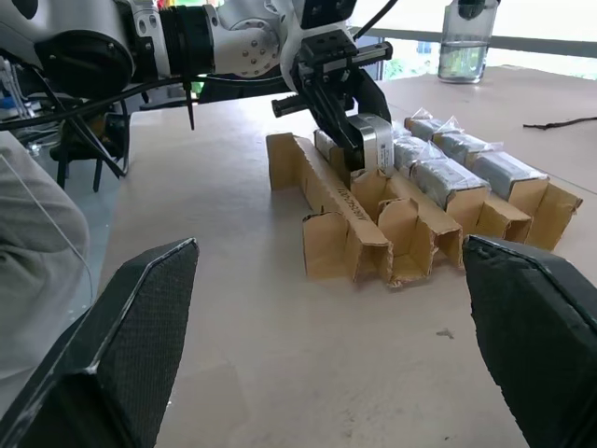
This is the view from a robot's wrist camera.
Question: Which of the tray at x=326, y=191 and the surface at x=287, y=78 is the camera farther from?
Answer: surface at x=287, y=78

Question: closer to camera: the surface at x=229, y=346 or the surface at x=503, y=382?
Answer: surface at x=503, y=382

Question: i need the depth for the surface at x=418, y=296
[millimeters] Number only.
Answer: 219

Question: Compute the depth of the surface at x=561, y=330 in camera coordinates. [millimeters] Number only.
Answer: 61

